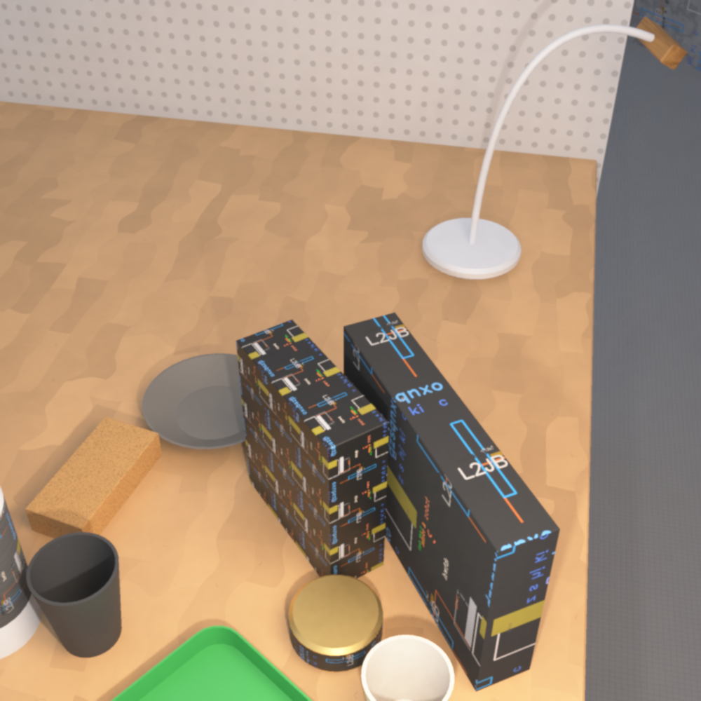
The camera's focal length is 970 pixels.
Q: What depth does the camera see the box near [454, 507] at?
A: 30.8 inches, roughly.
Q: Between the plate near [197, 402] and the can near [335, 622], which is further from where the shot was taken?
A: The plate is more distant.
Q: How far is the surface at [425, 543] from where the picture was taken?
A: 34.3 inches from the camera.
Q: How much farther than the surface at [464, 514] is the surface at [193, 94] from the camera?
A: My estimate is 34.3 inches.
